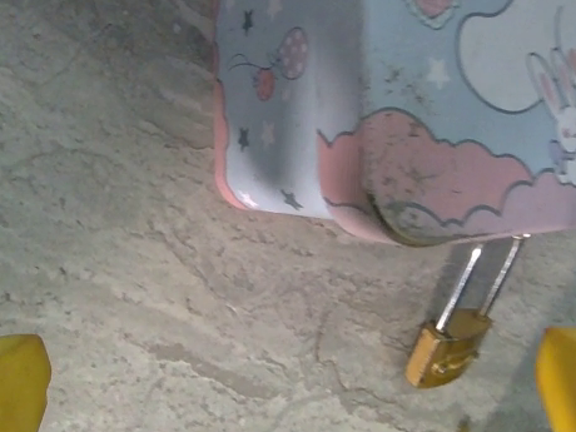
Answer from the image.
How much left-right adjustment before the fingers are lined up with the padlock at pixel [448, 341]? (Unit: millimetres) A rough figure will do.
The side offset from the fingertips to the padlock at pixel [448, 341] works out to 57 mm to the right.
Project the fingertip-to-padlock at pixel [448, 341] vector onto the approach axis: how long is it? (Unit: millimetres) A rough figure will do.
In the pointing direction, the distance still to close between the jaws and the padlock at pixel [448, 341] is 62 mm.
